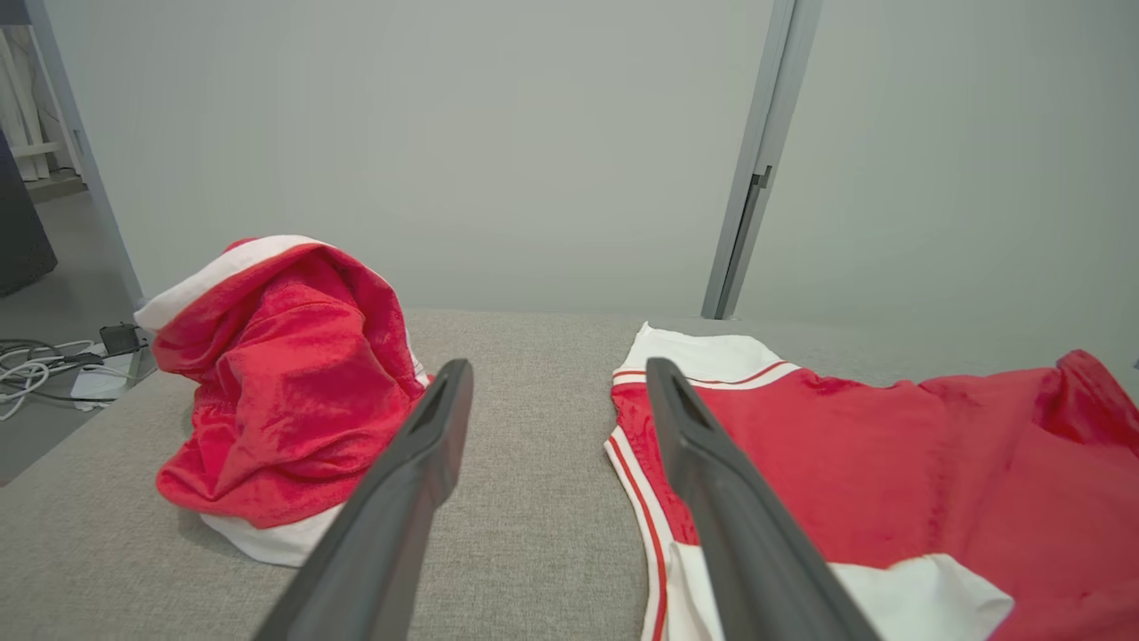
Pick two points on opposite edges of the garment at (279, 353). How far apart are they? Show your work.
Real size ≈ 14.4 cm
Opposite edges: (173, 502), (350, 256)
Size in the image = √((350 - 173)² + (502 - 256)²) = 303 px
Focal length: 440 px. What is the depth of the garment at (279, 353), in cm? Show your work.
Distance = focal length · real size / size in the image = 440 · 14.4 / 303 = 20.9 cm
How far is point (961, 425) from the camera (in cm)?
28.8
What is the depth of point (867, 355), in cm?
42.5
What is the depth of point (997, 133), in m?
0.656
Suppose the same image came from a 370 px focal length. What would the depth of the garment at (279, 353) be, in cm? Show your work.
Distance = focal length · real size / size in the image = 370 · 14.4 / 303 = 17.6 cm
